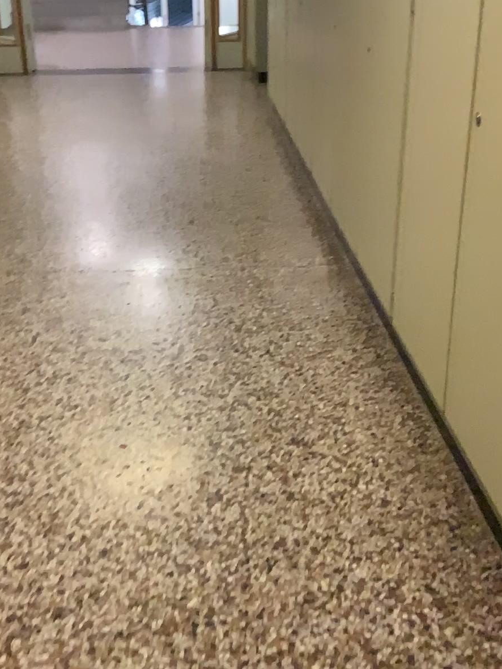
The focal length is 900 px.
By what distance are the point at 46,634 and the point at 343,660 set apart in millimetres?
631

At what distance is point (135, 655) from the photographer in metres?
1.88

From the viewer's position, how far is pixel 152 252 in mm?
4112

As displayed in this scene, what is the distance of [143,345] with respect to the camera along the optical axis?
128 inches

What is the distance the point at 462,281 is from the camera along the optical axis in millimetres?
2250

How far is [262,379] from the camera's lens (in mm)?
3007

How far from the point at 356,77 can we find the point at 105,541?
82.4 inches

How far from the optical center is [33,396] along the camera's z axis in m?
2.91

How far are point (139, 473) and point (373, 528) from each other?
666mm

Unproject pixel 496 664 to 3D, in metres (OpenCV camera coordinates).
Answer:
(0.49, 0.66, 1.87)

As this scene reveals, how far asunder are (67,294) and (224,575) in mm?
1862

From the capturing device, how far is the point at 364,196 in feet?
11.1

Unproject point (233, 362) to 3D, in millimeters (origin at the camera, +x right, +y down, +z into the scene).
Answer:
(-62, 97, 3120)

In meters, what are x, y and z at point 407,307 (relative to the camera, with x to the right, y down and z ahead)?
(0.50, -0.09, 2.88)

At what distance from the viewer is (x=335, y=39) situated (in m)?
3.91

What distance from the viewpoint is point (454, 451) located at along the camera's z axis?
2.53 m
